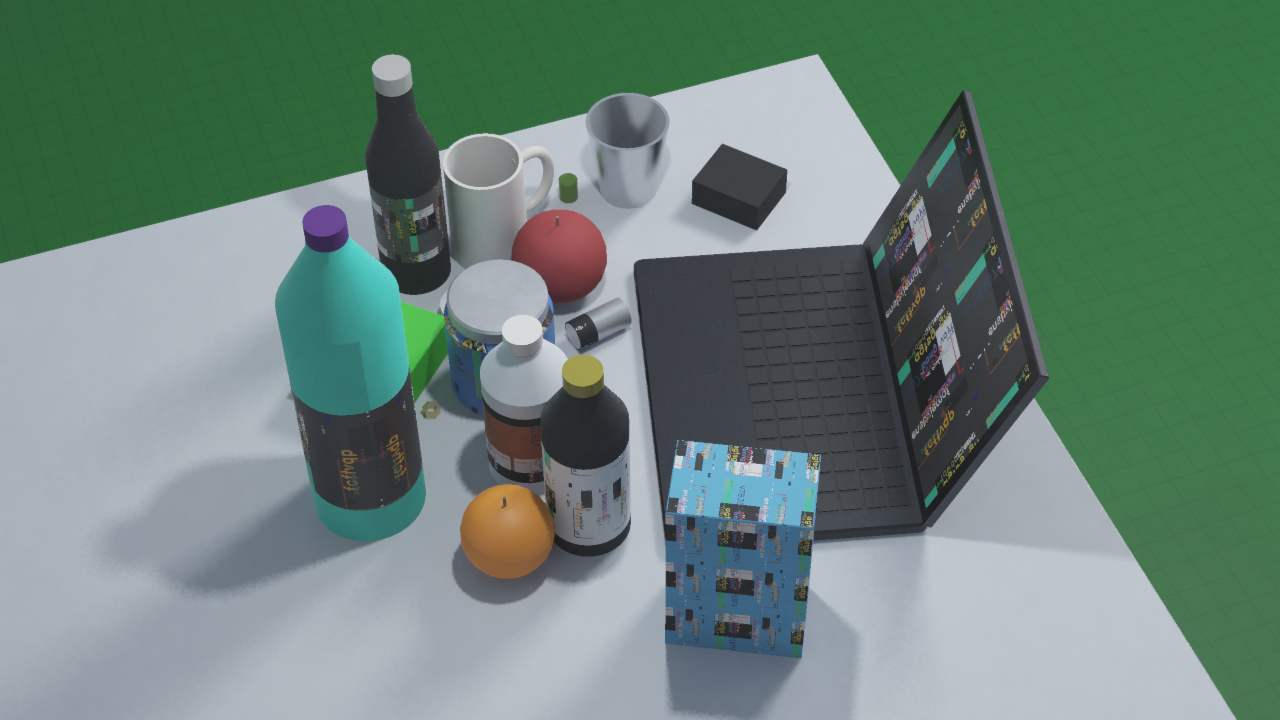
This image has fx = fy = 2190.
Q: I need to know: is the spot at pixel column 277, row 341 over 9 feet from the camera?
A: Nope
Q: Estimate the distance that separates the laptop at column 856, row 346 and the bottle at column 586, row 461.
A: About 1.0 feet
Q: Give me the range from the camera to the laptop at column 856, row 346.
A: About 5.9 feet
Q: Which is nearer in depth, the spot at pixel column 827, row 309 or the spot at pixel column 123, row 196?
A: The spot at pixel column 827, row 309
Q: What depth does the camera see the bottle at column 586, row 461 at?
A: About 5.2 feet
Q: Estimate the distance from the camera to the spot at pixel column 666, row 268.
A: About 6.1 feet
